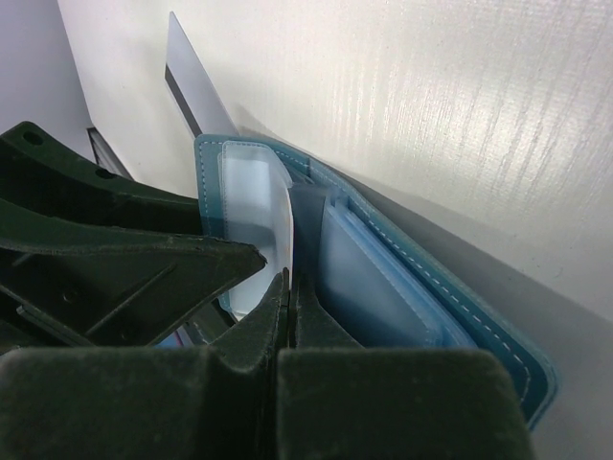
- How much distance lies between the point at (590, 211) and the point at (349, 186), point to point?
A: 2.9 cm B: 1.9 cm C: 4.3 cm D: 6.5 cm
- D: 6.5 cm
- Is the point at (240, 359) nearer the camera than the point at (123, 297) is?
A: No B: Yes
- B: Yes
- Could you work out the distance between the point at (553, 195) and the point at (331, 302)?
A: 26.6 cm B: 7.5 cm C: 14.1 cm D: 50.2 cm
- B: 7.5 cm
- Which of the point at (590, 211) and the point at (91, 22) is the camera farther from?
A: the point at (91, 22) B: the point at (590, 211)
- A: the point at (91, 22)
